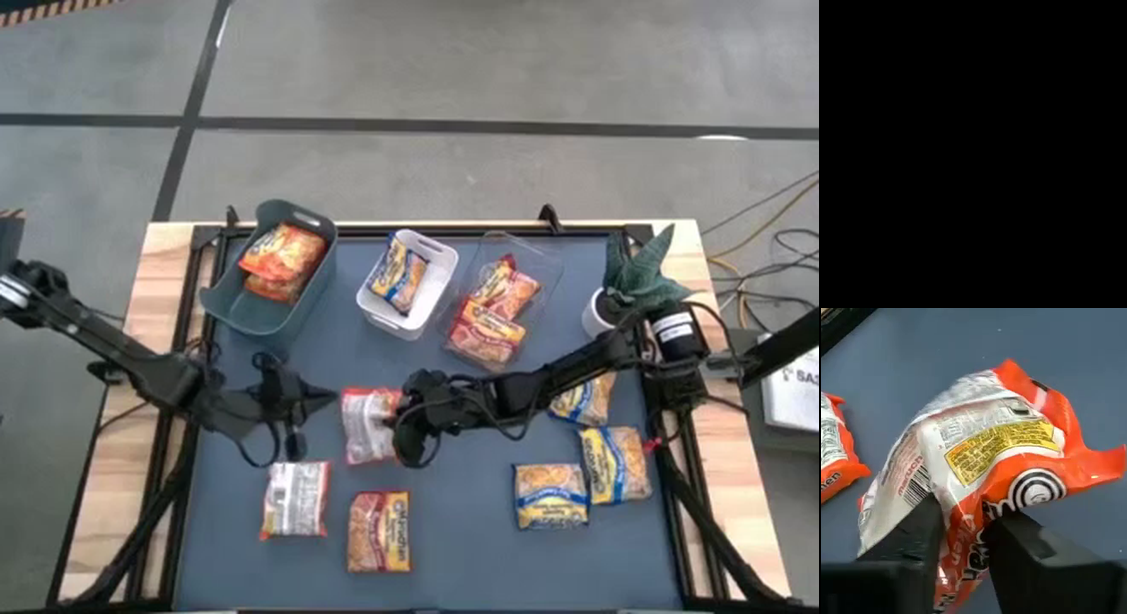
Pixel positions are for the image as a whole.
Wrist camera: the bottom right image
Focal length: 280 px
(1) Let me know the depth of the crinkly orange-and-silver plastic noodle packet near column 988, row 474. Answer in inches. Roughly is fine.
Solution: Roughly 3 inches.
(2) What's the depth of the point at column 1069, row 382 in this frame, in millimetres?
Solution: About 186 millimetres from the camera.
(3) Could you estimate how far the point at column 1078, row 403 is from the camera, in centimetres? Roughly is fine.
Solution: I'd say 18 centimetres.
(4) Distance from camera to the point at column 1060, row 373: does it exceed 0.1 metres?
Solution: yep
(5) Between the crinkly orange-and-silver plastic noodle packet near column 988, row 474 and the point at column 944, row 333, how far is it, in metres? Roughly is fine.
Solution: Looks like 0.22 metres.
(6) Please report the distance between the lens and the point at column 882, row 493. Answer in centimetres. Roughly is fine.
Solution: Roughly 12 centimetres from the viewpoint.
